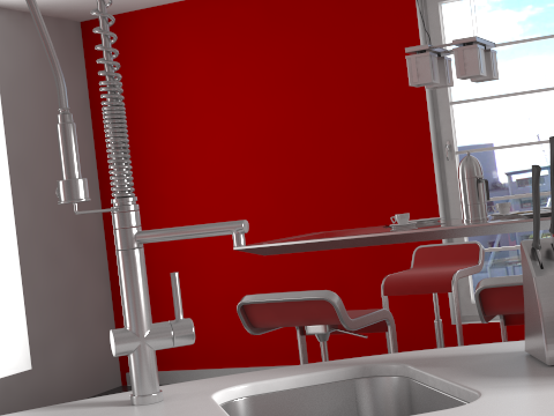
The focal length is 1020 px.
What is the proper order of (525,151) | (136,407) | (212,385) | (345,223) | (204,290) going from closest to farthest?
(136,407)
(212,385)
(525,151)
(345,223)
(204,290)

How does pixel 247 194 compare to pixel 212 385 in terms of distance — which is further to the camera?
pixel 247 194

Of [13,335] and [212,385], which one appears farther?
[13,335]

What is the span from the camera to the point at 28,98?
682 centimetres

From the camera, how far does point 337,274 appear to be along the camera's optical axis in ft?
21.6

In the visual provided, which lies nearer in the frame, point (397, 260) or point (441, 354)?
point (441, 354)

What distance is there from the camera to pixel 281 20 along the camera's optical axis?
667cm

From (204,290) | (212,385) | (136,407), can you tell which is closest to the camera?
(136,407)

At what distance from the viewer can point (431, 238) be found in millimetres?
3941

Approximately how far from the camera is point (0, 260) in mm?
6661

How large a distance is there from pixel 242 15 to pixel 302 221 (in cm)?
142

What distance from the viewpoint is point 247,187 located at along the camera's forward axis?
270 inches

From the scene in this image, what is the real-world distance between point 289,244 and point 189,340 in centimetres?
257

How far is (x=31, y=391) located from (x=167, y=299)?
1115 millimetres

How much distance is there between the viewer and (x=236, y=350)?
6.96 m

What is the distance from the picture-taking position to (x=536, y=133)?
239 inches

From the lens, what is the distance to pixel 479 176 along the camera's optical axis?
410 centimetres

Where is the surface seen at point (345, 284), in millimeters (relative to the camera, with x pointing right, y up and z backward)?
(443, -494, -6569)

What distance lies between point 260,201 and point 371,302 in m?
1.01

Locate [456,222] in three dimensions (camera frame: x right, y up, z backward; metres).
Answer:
(0.74, -0.06, -4.17)

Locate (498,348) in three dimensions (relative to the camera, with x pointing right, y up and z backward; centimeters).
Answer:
(36, -23, -166)

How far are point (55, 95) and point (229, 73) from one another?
1.20 m

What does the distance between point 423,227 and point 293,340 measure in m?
2.82
